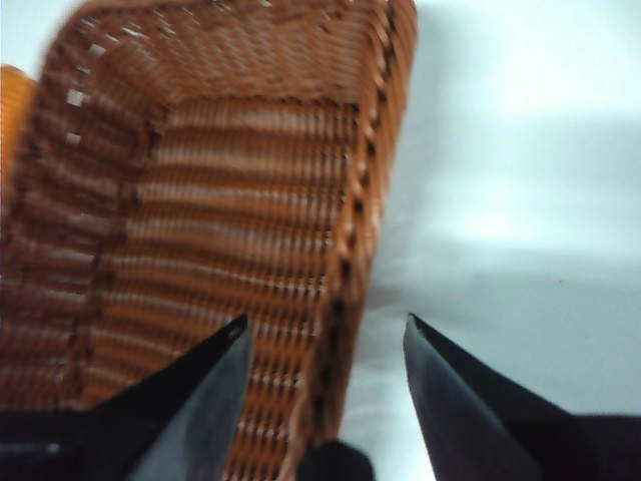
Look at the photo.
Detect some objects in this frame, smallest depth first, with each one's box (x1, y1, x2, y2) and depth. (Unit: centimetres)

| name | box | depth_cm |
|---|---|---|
| brown wicker basket | [0, 0, 417, 480] | 25.4 |
| orange object | [0, 65, 35, 192] | 27.5 |

